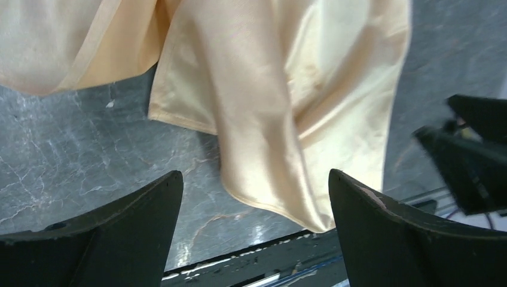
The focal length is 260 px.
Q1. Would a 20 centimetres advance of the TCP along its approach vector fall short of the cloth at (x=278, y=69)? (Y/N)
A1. N

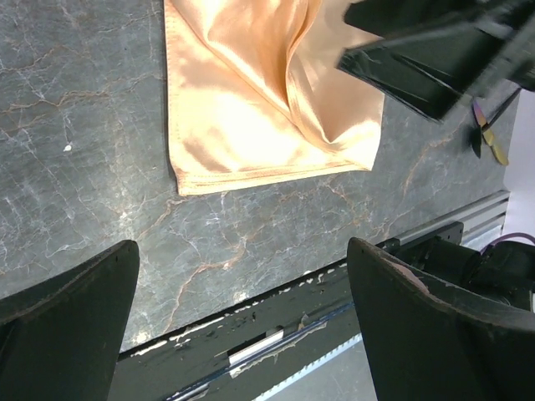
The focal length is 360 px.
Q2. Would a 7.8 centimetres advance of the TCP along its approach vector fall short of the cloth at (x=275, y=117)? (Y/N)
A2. Y

